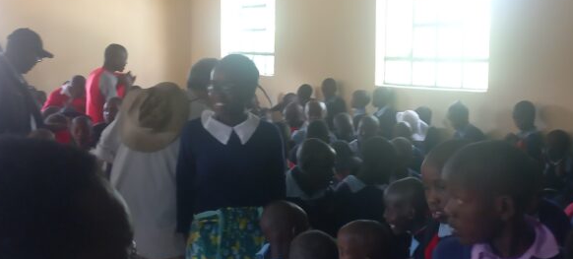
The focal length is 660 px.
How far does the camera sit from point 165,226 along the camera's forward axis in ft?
9.33

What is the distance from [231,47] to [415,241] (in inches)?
344

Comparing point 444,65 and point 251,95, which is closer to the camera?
point 251,95

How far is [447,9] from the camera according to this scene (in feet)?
22.2

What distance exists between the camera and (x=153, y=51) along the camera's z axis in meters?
11.6

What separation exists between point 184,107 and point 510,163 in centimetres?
158

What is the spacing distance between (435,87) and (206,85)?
4244 mm

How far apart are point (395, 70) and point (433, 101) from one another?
0.84m

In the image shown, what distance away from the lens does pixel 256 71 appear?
2518 mm

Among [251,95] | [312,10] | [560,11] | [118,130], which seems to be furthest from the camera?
[312,10]

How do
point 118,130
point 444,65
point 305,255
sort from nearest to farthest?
point 305,255
point 118,130
point 444,65

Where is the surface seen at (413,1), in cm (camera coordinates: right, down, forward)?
(140, -141, 716)

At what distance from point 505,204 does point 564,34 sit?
14.7 ft

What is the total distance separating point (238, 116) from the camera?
2513 millimetres

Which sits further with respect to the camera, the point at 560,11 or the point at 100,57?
the point at 100,57

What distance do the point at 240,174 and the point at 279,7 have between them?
711cm

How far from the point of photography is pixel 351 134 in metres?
5.55

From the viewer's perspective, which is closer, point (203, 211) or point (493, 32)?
point (203, 211)

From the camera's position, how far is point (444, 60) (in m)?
6.90

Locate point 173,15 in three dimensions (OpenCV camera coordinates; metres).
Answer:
(-2.01, -2.05, 11.75)

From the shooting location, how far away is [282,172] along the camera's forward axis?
2.59m

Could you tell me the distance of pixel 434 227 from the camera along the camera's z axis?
2.40 metres

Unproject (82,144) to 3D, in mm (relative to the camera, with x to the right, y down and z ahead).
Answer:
(-1219, 86, 3969)
